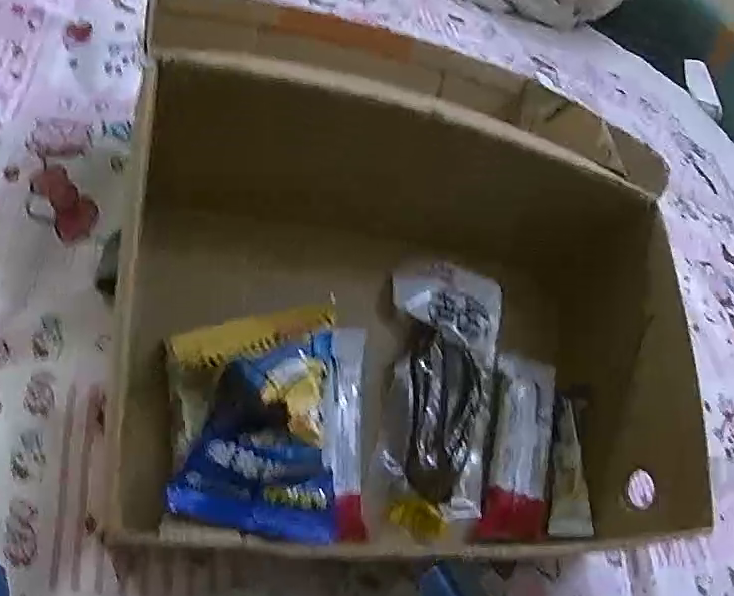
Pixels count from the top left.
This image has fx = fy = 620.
Input: Is the gap between the camera and the point at column 323, row 411 smaller than 67 cm? Yes or no?
Output: yes
Input: Compare the point at column 492, row 105 with the point at column 631, row 161: which one is closer to the camera?
Output: the point at column 631, row 161
Input: How far is the point at column 713, row 141 from me, looking through this camera?
Output: 102.4 cm
Input: What's the distance to the point at column 291, row 369 from the camera position?
Output: 25.1 cm
